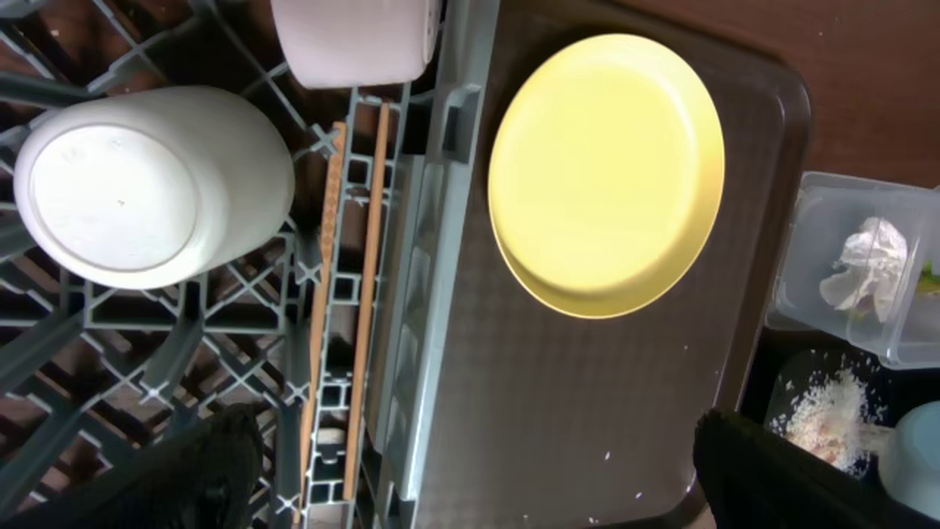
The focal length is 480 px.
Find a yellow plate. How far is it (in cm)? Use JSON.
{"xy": [608, 160], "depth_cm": 32.8}
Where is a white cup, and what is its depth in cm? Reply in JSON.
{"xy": [154, 177], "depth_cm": 13.9}
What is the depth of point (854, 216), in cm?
35.5
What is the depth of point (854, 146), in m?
0.415
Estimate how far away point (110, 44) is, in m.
0.221
